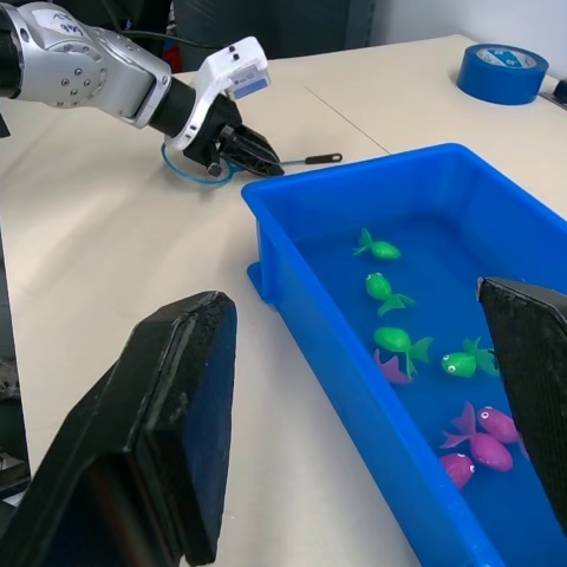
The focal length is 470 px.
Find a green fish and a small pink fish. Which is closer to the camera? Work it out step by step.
Green fish: pixel (393, 339), depth ≈ 30.6 cm
Small pink fish: pixel (460, 467), depth ≈ 25.1 cm
Comparison: 25.1 < 30.6
Closer: small pink fish
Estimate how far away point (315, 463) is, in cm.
26.4
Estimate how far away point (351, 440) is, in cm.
27.4
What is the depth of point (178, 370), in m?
0.065
